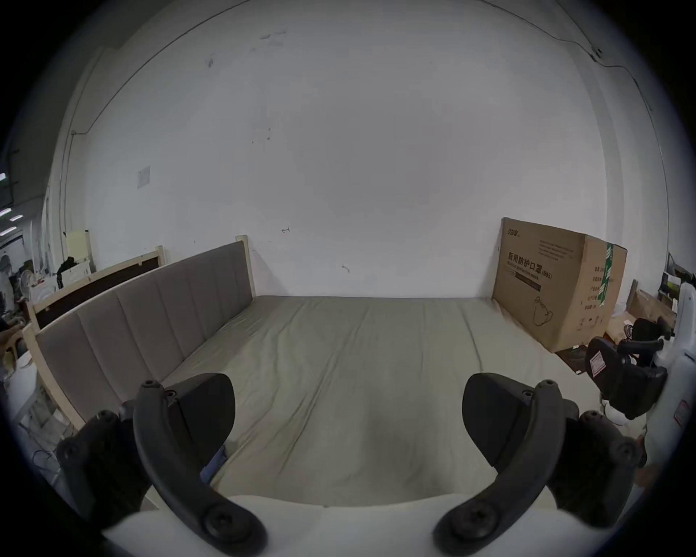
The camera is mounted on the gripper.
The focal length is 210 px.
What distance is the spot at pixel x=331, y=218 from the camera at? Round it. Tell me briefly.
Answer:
105cm or so.
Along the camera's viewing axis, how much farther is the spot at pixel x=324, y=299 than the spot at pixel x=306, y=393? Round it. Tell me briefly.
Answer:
It's 62cm farther away.
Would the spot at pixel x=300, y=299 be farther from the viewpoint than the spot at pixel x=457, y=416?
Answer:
Yep.
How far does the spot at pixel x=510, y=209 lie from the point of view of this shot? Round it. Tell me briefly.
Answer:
Its depth is about 92cm.
